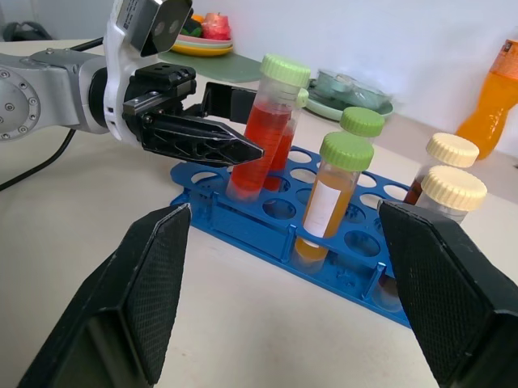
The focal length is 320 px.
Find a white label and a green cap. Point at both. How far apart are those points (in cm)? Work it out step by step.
White label: pixel (324, 200), depth ≈ 21.5 cm
Green cap: pixel (348, 151), depth ≈ 19.6 cm
Offset in the image plane ≈ 3.2 cm
Depth offset = 21.5 - 19.6 = 1.9 cm
Straight-line distance = √(offset in the image plane² + depth offset²) = √(3.2² + 1.9²) = 3.7 cm
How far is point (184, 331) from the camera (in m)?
0.215
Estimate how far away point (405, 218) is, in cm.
8.4
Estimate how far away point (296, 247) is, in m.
0.249
